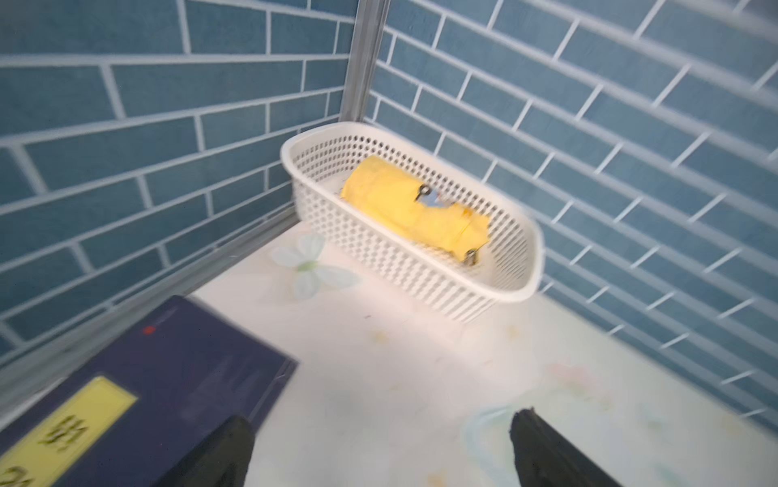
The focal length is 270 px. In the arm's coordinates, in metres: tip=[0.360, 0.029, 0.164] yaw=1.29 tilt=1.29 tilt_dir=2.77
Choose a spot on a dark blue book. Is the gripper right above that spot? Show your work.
Dark blue book: pixel (177, 370)
Where the gripper would land: below the picture
Gap right in the picture ~ -0.128 m
Gap up in the picture ~ 0.069 m
Picture right, in the arm's axes = (cos(yaw), sin(yaw)) = (cos(1.29), sin(1.29)) = (0.277, 0.961)
Picture up, in the arm's axes = (-sin(yaw), cos(yaw)) = (-0.961, 0.277)
Move = gap right * picture right + gap up * picture up = -0.128 * (0.277, 0.961) + 0.069 * (-0.961, 0.277) = (-0.102, -0.104) m
Goal = tip + move = (0.360, 0.029) + (-0.102, -0.104) = (0.258, -0.075) m
Distance to move = sqrt((-0.102)**2 + (-0.104)**2) = 0.146 m
Lined up (within 0.02 m)? 0.146 >= 0.02, so no
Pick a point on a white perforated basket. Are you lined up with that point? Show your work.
White perforated basket: pixel (533, 252)
Where the gripper would land: below the picture
Gap right in the picture ~ 0.234 m
Gap up in the picture ~ 0.228 m
Picture right, in the arm's axes = (cos(yaw), sin(yaw)) = (cos(1.29), sin(1.29)) = (0.277, 0.961)
Picture up, in the arm's axes = (-sin(yaw), cos(yaw)) = (-0.961, 0.277)
Move = gap right * picture right + gap up * picture up = 0.234 * (0.277, 0.961) + 0.228 * (-0.961, 0.277) = (-0.154, 0.288) m
Goal = tip + move = (0.360, 0.029) + (-0.154, 0.288) = (0.206, 0.317) m
Distance to move = sqrt((-0.154)**2 + 0.288**2) = 0.327 m
Lined up (within 0.02 m)? 0.327 >= 0.02, so no
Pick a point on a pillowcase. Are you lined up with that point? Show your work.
Pillowcase: pixel (412, 205)
Where the gripper would land: below the picture
Gap right in the picture ~ 0.088 m
Gap up in the picture ~ 0.327 m
Picture right, in the arm's axes = (cos(yaw), sin(yaw)) = (cos(1.29), sin(1.29)) = (0.277, 0.961)
Picture up, in the arm's axes = (-sin(yaw), cos(yaw)) = (-0.961, 0.277)
Move = gap right * picture right + gap up * picture up = 0.088 * (0.277, 0.961) + 0.327 * (-0.961, 0.277) = (-0.290, 0.175) m
Goal = tip + move = (0.360, 0.029) + (-0.290, 0.175) = (0.070, 0.204) m
Distance to move = sqrt((-0.290)**2 + 0.175**2) = 0.339 m
Lined up (within 0.02 m)? 0.339 >= 0.02, so no
